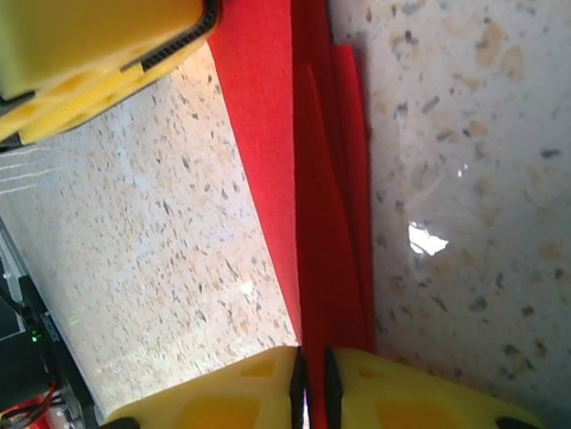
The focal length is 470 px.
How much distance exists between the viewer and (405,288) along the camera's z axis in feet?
0.27

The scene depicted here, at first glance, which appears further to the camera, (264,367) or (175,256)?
(175,256)

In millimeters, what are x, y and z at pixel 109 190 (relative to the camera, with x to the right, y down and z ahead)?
(-77, -11, 206)

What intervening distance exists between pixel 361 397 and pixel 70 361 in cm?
42.9

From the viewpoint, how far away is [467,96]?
0.06 metres

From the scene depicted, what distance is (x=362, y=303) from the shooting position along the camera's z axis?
8.8cm

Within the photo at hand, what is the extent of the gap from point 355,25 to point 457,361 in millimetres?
58

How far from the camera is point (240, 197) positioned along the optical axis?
0.390ft

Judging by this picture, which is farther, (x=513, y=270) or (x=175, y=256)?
(x=175, y=256)

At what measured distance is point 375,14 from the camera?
0.07 m

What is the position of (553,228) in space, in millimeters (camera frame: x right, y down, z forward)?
(35, 2, 59)

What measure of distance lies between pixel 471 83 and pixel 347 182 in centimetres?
2.8

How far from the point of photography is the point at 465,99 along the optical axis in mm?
63

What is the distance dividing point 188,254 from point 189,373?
5.9 centimetres

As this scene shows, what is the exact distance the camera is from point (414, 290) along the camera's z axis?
81 mm

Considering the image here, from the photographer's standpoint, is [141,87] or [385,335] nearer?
[385,335]

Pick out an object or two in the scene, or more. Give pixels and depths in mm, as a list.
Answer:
- sheet [323,203]: 82 mm

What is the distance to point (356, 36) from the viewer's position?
7.5 centimetres
